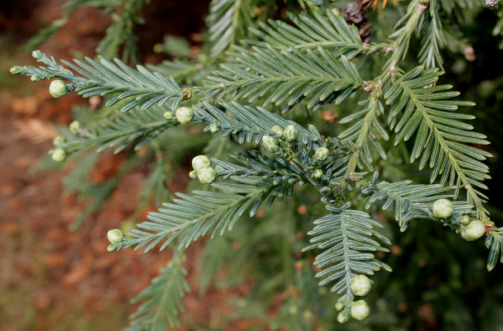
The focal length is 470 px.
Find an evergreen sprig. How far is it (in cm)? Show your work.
Location: (204, 212)
Endpoints: (120, 244), (289, 183)
Size in the image = √((289 - 120)² + (244 - 183)²) = 180 px
Physical size ≈ 7.0 cm
Distance = focal length · physical size / size in the image = 470 · 7.0 / 180 = 18.3 cm
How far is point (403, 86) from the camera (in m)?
0.186
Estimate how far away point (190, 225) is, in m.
0.180
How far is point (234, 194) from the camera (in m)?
0.189
